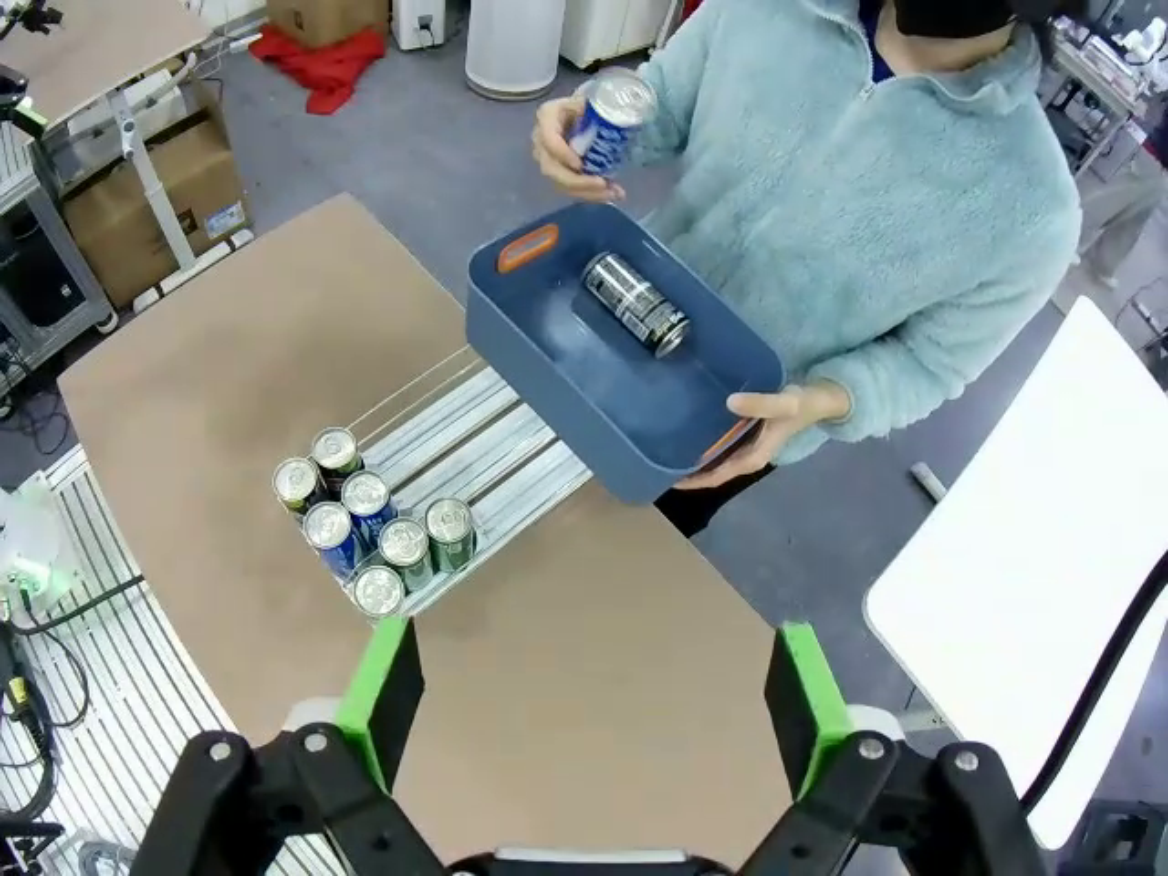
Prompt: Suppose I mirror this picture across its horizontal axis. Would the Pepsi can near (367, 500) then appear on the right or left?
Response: Left.

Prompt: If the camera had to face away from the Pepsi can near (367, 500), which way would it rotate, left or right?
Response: Right.

